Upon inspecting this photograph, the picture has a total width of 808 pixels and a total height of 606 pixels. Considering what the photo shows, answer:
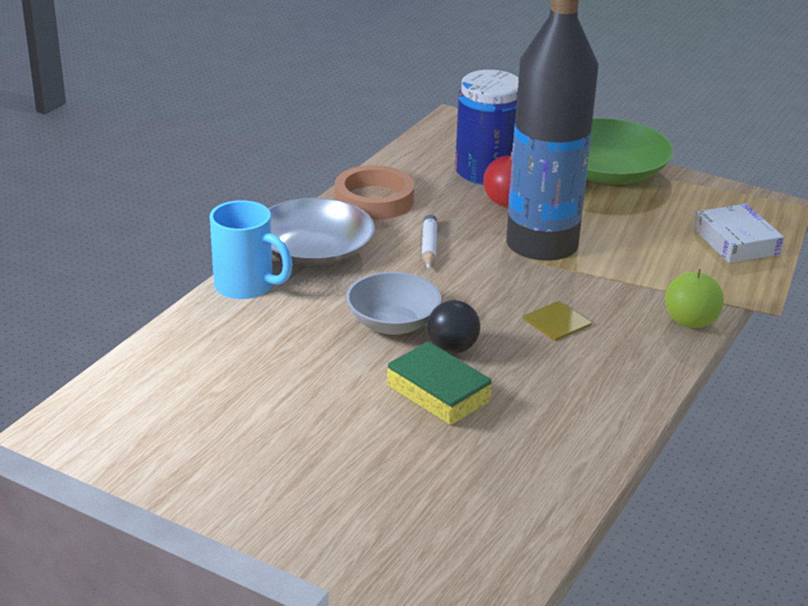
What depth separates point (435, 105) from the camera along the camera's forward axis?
3.694m

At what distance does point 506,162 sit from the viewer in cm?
169.8

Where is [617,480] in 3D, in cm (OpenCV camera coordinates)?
(20.1, 16.7, 128.9)

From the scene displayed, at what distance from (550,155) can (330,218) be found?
29.0 cm

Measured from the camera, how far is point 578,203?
1596 millimetres

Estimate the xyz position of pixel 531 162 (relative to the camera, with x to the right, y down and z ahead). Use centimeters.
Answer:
(14.5, -15.9, 155.7)

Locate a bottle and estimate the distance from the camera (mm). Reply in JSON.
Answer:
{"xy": [551, 137], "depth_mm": 1531}

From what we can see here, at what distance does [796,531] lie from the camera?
7.571ft

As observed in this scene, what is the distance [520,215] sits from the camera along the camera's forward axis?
5.254 feet

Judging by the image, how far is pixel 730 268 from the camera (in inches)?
63.56

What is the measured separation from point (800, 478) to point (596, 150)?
88.9 cm

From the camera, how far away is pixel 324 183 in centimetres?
330.4

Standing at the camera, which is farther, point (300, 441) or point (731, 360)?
point (731, 360)

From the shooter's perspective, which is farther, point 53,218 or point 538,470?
point 53,218

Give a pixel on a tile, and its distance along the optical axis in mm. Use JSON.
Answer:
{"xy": [557, 320], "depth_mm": 1507}

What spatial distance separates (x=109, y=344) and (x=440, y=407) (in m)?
1.500

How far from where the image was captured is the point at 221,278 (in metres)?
1.529

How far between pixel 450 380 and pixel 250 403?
0.662ft

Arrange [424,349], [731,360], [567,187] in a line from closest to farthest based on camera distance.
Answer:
1. [424,349]
2. [567,187]
3. [731,360]
